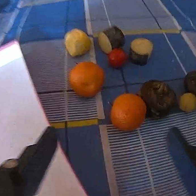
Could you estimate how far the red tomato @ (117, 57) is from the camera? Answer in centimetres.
I'd estimate 23 cm.
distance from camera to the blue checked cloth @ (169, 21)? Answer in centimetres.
About 33 cm from the camera.
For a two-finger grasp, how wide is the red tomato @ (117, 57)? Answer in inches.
Maybe 1 in.
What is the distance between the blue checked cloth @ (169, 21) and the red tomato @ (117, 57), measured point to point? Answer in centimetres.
Roughly 17 cm.
